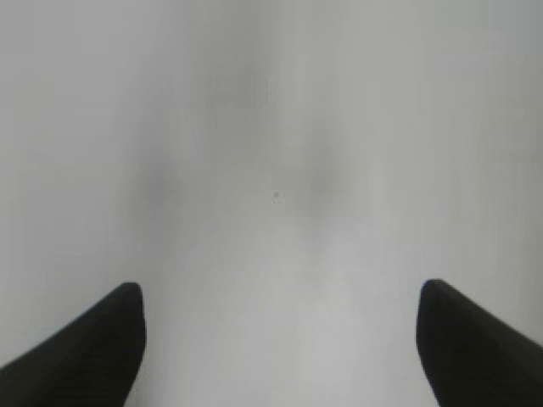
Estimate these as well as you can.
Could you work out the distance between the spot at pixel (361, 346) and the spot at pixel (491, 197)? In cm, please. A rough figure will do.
14 cm.
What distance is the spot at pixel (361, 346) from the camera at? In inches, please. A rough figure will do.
12 in.
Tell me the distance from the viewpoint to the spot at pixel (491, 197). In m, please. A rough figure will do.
0.30 m.
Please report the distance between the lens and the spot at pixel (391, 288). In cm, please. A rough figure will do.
31 cm.
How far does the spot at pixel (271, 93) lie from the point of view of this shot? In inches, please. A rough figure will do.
12 in.
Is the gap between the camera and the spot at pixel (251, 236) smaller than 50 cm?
Yep.
